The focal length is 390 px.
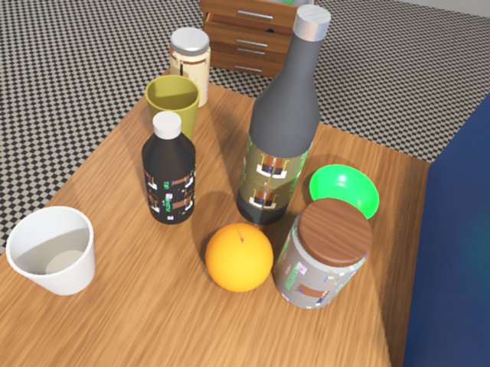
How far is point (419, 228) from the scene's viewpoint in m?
0.585

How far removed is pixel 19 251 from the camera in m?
0.425

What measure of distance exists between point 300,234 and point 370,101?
1898 millimetres

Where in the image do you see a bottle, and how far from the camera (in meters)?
(283, 125), 0.401 meters

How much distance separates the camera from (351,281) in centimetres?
52.1

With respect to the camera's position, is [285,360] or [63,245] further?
[63,245]

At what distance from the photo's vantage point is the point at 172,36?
0.592 metres

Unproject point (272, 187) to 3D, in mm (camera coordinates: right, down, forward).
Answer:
(34, 5, 482)

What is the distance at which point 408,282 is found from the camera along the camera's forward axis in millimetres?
530

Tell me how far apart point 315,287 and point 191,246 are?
17.9cm

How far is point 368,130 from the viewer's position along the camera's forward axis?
1.981m

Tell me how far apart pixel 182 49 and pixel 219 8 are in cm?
115.5

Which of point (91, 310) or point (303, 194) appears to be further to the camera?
point (303, 194)

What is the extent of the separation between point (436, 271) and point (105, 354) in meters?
0.401

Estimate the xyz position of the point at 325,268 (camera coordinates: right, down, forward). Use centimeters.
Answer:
(8.2, 8.7, 39.6)

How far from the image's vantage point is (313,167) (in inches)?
24.92

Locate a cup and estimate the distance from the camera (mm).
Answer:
(53, 249), 480 mm

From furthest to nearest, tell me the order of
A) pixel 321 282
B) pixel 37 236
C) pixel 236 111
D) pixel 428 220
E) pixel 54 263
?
pixel 236 111
pixel 428 220
pixel 54 263
pixel 37 236
pixel 321 282

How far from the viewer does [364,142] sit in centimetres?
68.0
